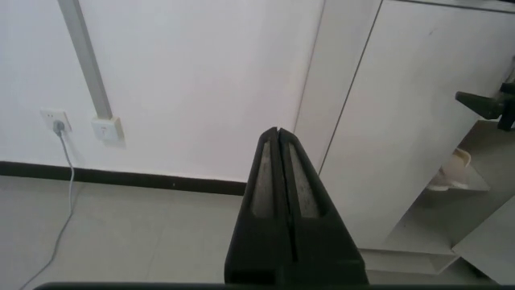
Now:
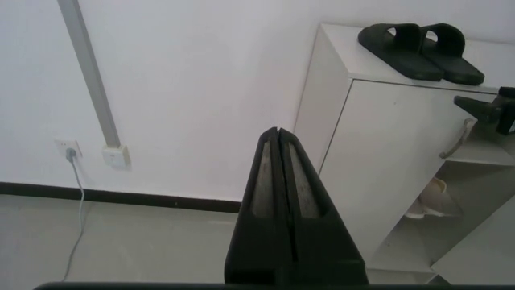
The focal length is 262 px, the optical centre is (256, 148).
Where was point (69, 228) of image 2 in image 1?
[57, 210]
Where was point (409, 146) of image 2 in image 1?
[442, 91]
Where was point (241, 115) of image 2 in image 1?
[244, 80]
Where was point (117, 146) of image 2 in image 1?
[109, 117]
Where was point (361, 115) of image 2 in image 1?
[389, 47]
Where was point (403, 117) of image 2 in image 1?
[438, 50]
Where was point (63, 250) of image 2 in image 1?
[50, 233]
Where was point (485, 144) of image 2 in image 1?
out of view
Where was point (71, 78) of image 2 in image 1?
[55, 36]
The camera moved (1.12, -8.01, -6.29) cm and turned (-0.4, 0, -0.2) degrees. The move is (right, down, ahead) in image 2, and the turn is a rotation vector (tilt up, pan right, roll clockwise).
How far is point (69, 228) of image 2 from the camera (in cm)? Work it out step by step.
In image 1: (57, 210)
Lens distortion: small
With the camera's turn undone = (57, 210) rotated by (0.4, 0, 0.2) degrees = (57, 207)
Parallax in y = 207 - 228 = -21 px
Pixels from centre = 207 - 148 = 59 px
Depth = (focal length * move down - pixels from centre * move ahead) / parallax = (262 * (-8.01) - 59 * (-6.29)) / (-21) = (-2098.62 - (-371.11)) / (-21) = -1727.51 / (-21) = 82.3 cm
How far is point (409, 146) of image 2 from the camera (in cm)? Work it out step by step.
In image 1: (442, 91)
Lens distortion: small
With the camera's turn undone = (442, 91) rotated by (0.4, 0, 0.2) degrees = (442, 90)
Parallax in y = 90 - 146 = -56 px
Pixels from centre = 90 - 148 = -58 px
Depth = (focal length * move down - pixels from centre * move ahead) / parallax = (262 * (-8.01) - (-58) * (-6.29)) / (-56) = (-2098.62 - 364.82) / (-56) = -2463.44 / (-56) = 44.0 cm
